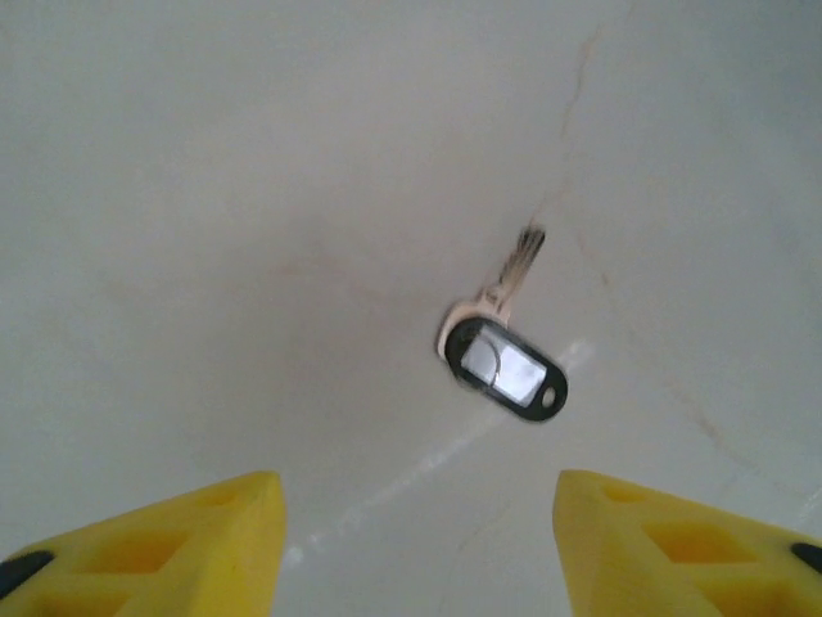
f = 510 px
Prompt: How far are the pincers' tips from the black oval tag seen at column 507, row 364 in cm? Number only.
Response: 8.4

